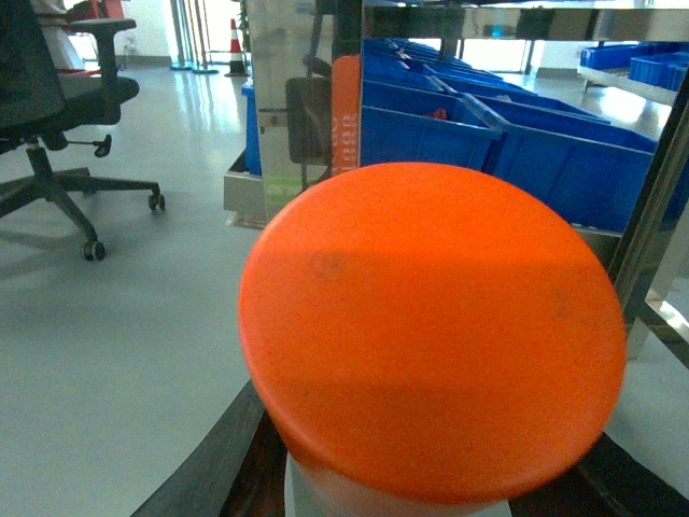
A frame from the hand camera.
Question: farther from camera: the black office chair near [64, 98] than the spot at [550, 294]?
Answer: yes

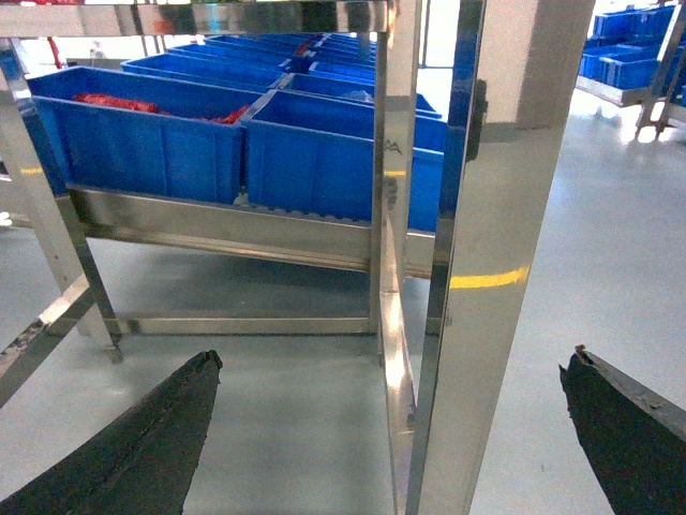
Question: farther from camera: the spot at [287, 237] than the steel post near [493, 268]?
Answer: yes

